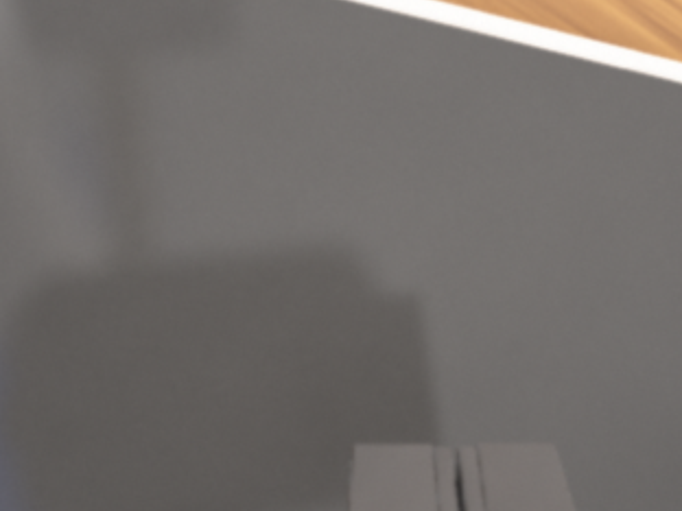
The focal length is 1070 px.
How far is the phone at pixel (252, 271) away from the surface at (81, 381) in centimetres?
Looks like 2.2cm.

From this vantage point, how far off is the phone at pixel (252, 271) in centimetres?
Somewhere near 11.7cm.

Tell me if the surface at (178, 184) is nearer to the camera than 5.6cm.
no

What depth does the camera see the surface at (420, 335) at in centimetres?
12.3cm, roughly.

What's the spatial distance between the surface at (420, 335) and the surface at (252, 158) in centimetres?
Somewhere around 2.8cm.

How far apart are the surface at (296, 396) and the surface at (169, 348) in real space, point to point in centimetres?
roughly 1.5cm

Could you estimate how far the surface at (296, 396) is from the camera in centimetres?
Around 12.2cm.

